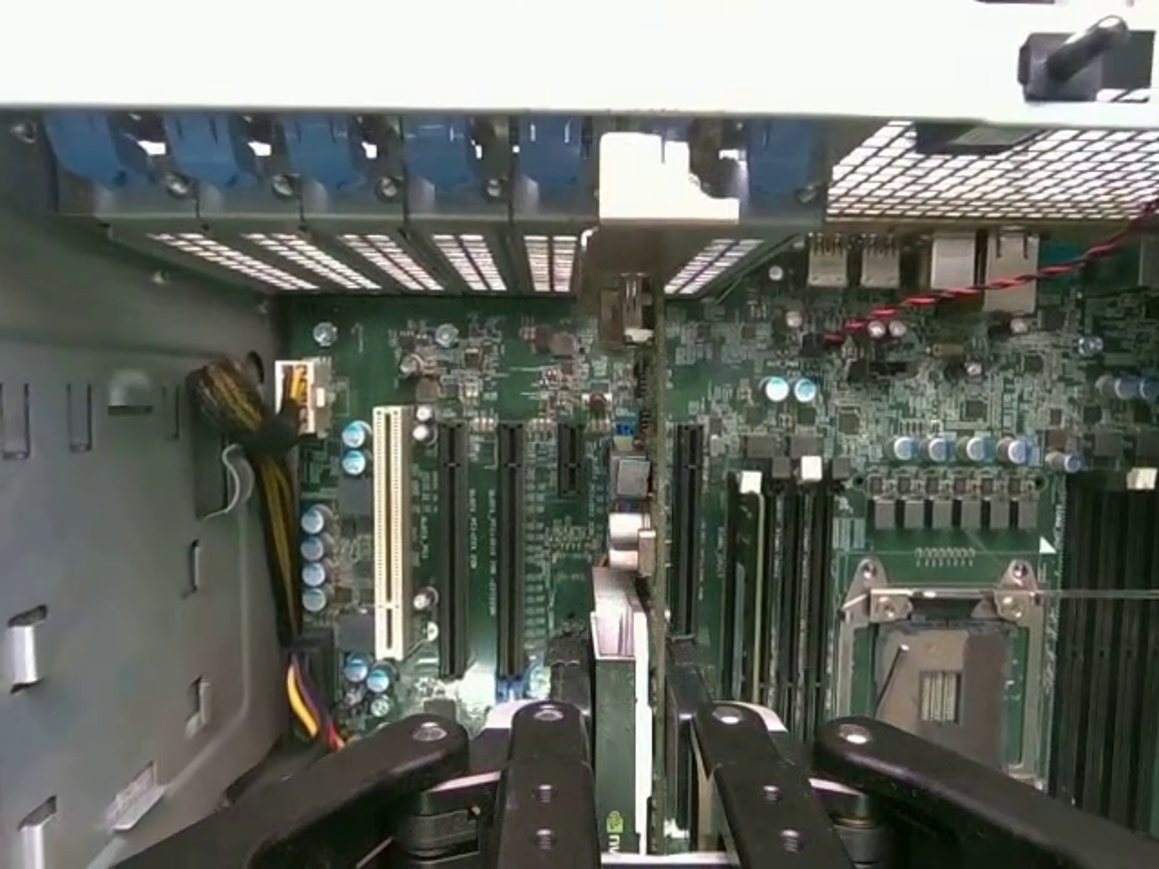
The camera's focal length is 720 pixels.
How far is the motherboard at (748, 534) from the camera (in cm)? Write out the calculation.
Physical span ≈ 30.1 cm
Edges: (303, 534), (1145, 534)
Span in pixels = 1145 - 303 = 842 px
Distance = focal length × physical span / span in pixels = 720 × 30.1 / 842 = 25.7 cm
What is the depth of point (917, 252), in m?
0.230
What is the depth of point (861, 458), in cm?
25.3
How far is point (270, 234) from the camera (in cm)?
15.1
